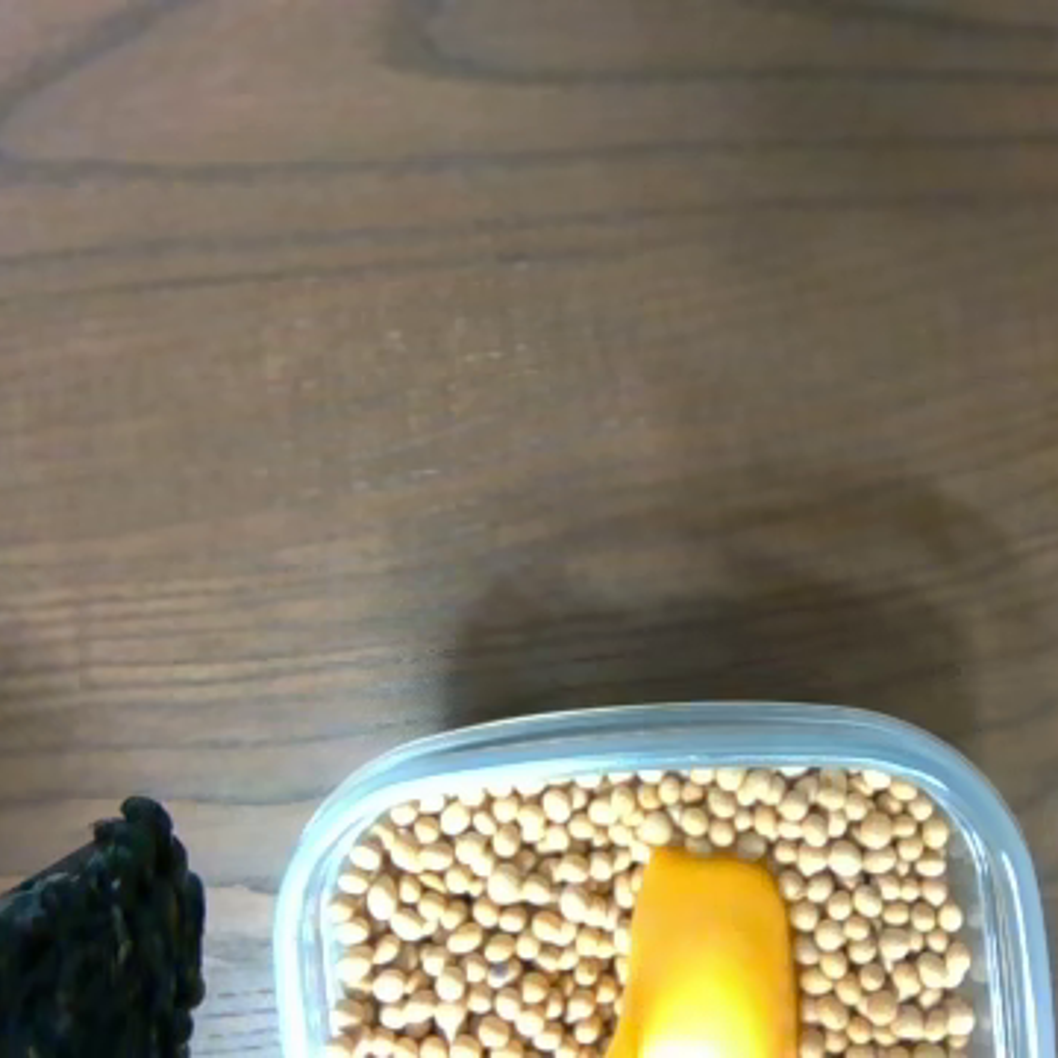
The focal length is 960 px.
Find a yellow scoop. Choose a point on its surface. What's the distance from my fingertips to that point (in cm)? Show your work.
Where the fingertips would meet: pixel (633, 874), depth ≈ 9.5 cm
Yellow scoop: pixel (712, 959), depth ≈ 19.0 cm
Ahead = object depth - fingertip depth = 19.0 - 9.5 = 9.5 cm
Right of the fingertips ≈ 1.6 cm
Down from the fingertips ≈ 5.2 cm
Total distance = √(ahead² + right² + down²) = √(9.5² + 1.6² + 5.2²) = 10.9 cm
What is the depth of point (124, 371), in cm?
27.4
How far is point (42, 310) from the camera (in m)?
0.275
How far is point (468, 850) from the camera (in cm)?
21.4
